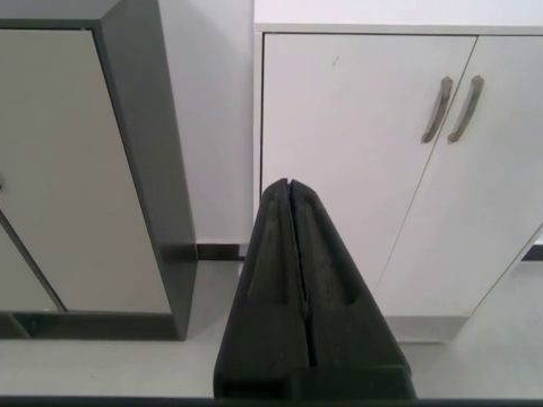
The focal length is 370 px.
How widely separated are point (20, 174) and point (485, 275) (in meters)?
0.848

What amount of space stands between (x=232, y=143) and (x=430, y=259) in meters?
0.482

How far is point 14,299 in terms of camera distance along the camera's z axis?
795mm

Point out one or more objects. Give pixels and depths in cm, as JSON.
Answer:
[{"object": "white cabinet", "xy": [352, 170], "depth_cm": 55.8}]

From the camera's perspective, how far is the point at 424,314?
34.27 inches

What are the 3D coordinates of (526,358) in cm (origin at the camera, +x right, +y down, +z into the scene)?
(64.7, 39.5, 96.3)

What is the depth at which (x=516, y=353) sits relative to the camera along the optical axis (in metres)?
0.970

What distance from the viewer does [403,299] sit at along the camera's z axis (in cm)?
81.8

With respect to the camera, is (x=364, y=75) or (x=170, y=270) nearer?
(x=364, y=75)

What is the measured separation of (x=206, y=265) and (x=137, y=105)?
0.659m

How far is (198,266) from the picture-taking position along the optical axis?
111.1 cm

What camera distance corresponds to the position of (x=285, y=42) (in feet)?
1.384

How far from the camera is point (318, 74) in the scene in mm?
450

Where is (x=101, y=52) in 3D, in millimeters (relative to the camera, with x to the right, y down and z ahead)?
(-198, -175, 427)

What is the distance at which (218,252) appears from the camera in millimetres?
1118

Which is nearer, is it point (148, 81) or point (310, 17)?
point (310, 17)

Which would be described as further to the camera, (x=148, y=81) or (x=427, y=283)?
(x=427, y=283)

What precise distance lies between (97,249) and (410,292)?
63.3cm
